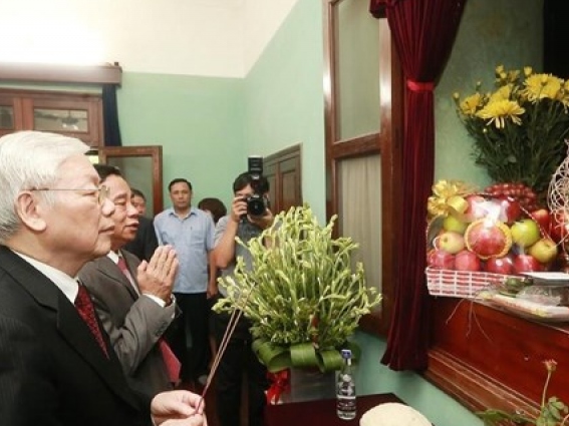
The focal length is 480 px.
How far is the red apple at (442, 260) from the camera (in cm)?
144.4
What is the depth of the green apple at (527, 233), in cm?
135.4
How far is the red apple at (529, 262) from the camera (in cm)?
133.9
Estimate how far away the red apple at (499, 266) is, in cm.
133.3
